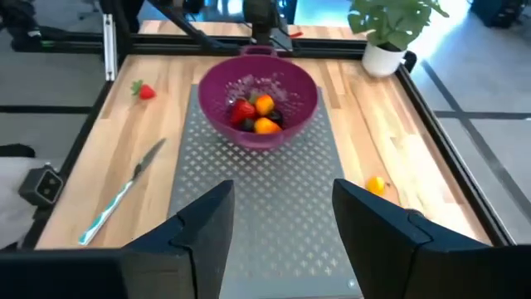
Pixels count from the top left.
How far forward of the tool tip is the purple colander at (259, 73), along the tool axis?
About 306 mm, forward only.
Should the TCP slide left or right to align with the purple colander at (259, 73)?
From what I can see, left.
